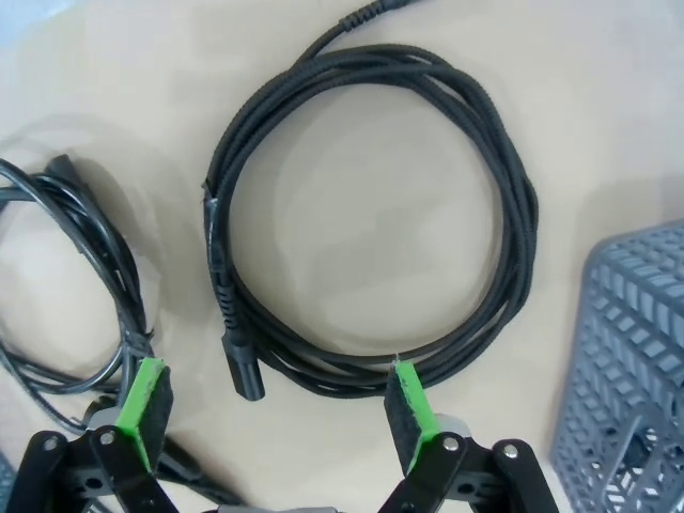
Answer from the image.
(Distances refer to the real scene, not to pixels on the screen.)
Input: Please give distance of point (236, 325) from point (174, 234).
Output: 5.1 cm
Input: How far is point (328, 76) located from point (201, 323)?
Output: 13.0 cm
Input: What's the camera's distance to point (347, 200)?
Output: 16.9 cm
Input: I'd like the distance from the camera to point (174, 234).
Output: 16.8 cm
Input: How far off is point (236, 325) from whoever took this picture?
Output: 16.5 cm
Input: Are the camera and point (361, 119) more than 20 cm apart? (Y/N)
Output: N
